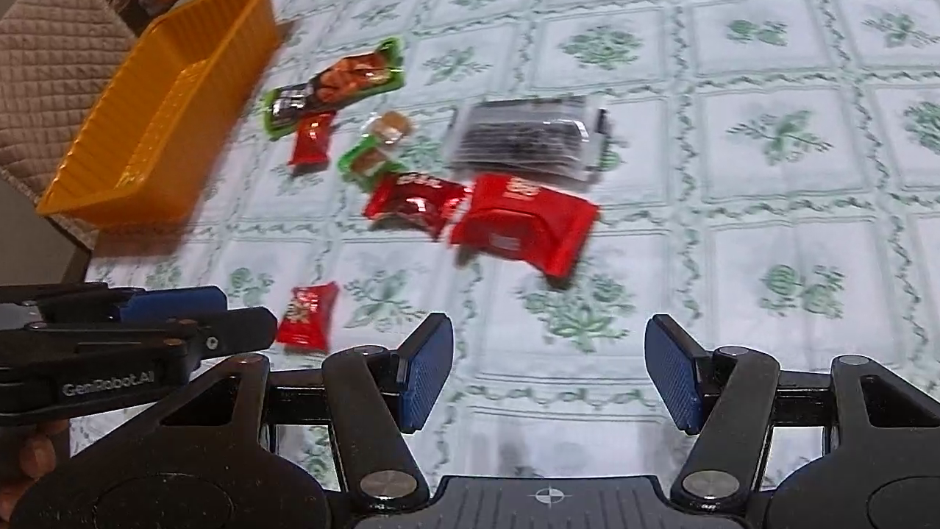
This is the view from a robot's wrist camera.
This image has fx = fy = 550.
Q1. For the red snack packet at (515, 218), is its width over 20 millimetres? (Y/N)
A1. Y.

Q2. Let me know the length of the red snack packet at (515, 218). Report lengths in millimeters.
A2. ~55 millimetres.

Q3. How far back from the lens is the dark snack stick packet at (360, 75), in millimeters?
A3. ~366 millimetres.

